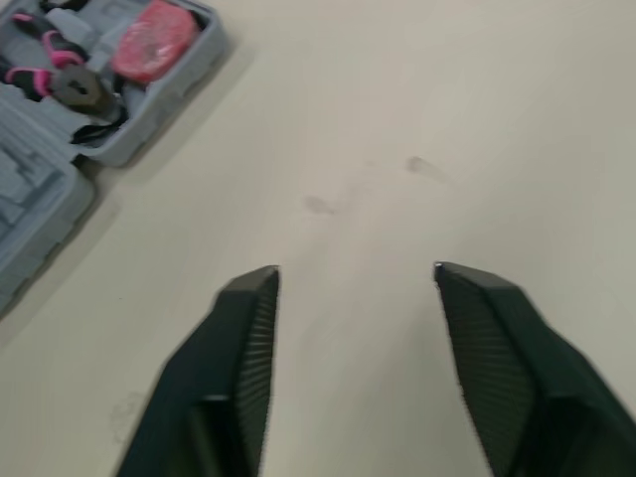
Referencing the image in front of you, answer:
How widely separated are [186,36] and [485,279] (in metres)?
0.240

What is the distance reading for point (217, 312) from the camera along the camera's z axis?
7.2 cm

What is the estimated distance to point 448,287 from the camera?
0.095m

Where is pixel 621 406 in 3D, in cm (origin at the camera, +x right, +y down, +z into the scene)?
(4.9, 2.7, 6.2)

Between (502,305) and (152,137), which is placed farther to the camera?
(152,137)

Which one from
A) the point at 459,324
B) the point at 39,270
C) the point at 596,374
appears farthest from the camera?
the point at 39,270

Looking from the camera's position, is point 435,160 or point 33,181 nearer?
point 435,160

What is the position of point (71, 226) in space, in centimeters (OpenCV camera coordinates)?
(-15.2, -0.9, 23.5)

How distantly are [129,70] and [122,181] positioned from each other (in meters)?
0.070

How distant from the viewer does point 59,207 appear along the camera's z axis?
223 mm

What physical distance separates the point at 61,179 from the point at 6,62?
0.150m

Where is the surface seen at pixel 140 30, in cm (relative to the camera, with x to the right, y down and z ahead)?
(-11.8, -13.8, 25.2)

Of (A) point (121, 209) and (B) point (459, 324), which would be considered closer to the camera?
(B) point (459, 324)

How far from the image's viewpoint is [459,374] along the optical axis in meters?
0.087

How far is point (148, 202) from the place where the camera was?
0.239 meters

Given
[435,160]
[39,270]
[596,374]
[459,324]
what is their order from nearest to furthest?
[596,374] < [459,324] < [435,160] < [39,270]

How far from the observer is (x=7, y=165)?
10.26 inches

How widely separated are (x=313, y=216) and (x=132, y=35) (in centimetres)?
17.8

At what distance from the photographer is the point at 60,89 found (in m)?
0.243

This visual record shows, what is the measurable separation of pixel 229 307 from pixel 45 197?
0.234 metres

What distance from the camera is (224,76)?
10.43 inches

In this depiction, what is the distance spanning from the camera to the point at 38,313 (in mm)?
231

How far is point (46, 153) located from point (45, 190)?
0.081ft
